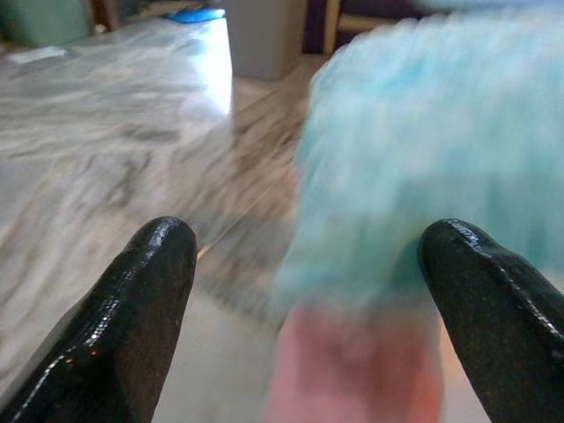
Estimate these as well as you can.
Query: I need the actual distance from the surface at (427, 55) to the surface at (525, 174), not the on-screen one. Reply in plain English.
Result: distance from the surface at (427, 55) to the surface at (525, 174) is roughly 2.6 in
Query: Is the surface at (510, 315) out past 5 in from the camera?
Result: nope
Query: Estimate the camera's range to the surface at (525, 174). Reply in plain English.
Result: Relative to the camera, the surface at (525, 174) sits at a depth of 4.4 in.
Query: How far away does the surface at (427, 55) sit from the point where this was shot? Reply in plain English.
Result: The camera is separated from the surface at (427, 55) by 5.8 in.
